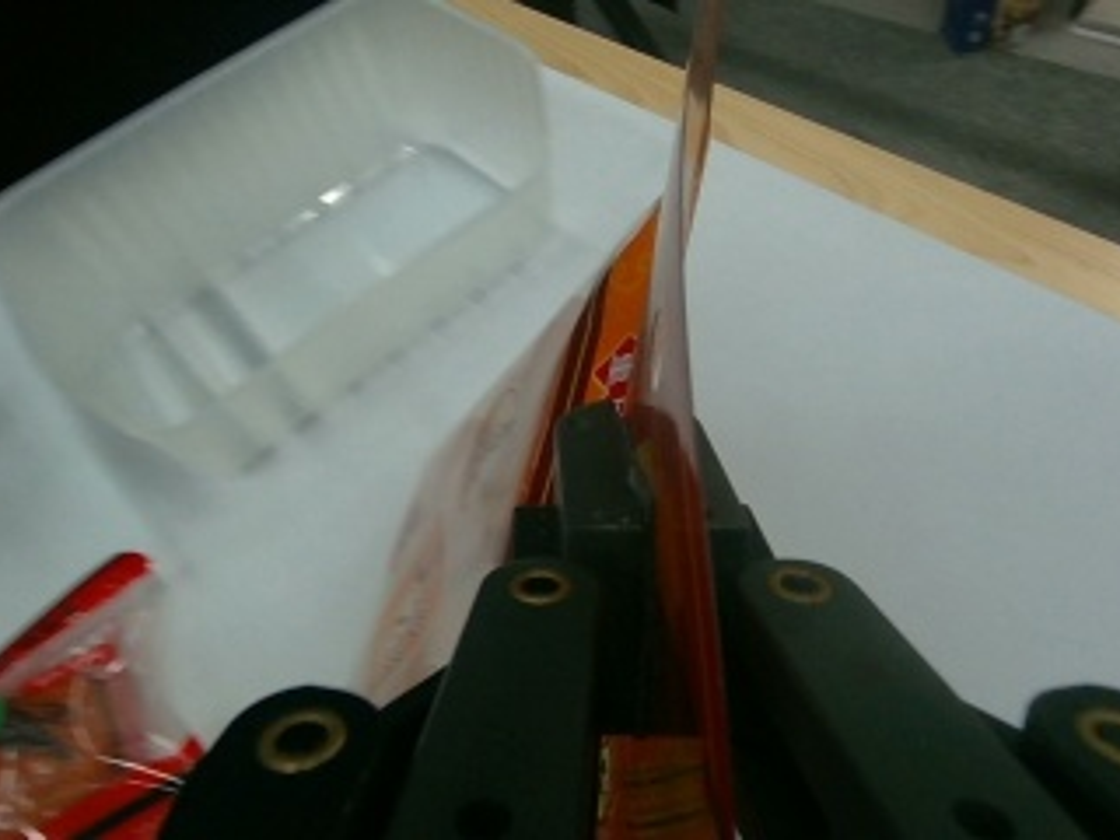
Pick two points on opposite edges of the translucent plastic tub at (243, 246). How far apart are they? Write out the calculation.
Actual size ≈ 16.4 cm
Edges: (207, 77), (377, 367)
Size in the image = sqrt((377 - 207)^2 + (367 - 77)^2) = 336 px
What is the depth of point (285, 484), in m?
0.34
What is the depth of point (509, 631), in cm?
6.5
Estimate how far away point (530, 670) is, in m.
0.06
